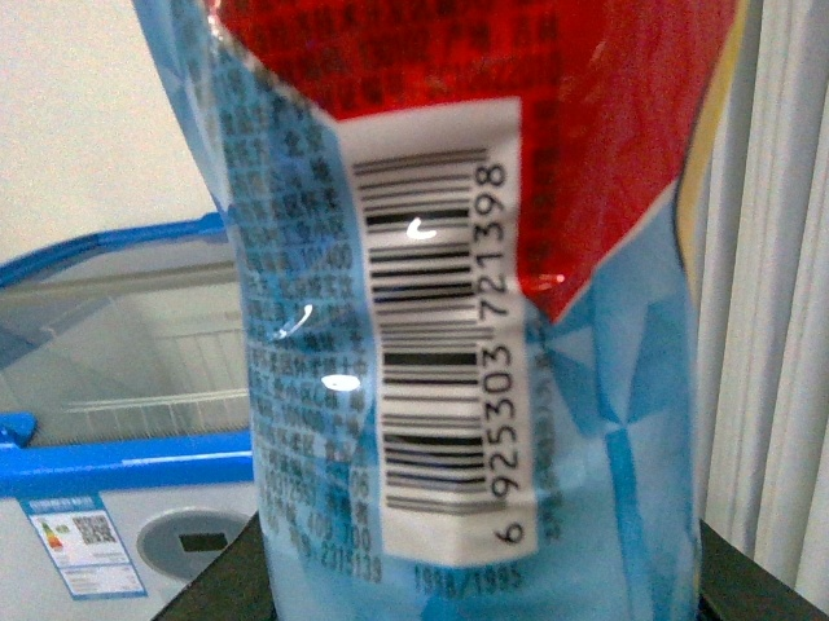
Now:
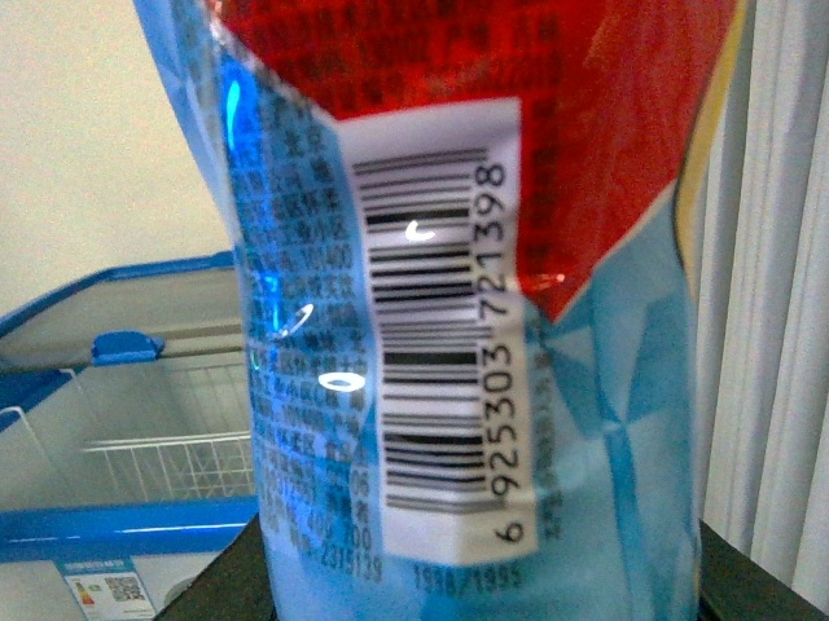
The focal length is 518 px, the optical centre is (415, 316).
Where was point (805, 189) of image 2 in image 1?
[804, 189]
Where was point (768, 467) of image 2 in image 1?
[767, 468]
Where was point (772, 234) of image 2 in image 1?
[772, 235]
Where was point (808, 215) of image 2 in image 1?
[808, 215]
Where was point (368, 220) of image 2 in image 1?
moved
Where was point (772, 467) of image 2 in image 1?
[771, 468]
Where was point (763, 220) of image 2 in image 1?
[763, 220]
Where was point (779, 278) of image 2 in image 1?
[778, 279]
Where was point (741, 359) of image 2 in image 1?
[740, 359]
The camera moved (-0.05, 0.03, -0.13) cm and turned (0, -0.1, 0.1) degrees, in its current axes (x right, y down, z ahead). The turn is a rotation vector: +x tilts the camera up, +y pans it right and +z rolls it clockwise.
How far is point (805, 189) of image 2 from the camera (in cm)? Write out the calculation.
In image 1: (804, 189)
Lens distortion: small
With the camera's turn undone = (804, 189) rotated by (0, 0.1, -0.1) degrees = (805, 188)
Shift in y = 188 - 189 = -1 px, too small to triangulate
Depth by eye: about 37.0 cm
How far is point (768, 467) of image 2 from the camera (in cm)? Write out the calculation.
In image 1: (767, 468)
Lens distortion: small
With the camera's turn undone = (767, 468) rotated by (0, 0.1, -0.1) degrees = (769, 468)
Shift in x = 769 - 768 = 1 px, too small to triangulate
Depth by eye: about 45.1 cm
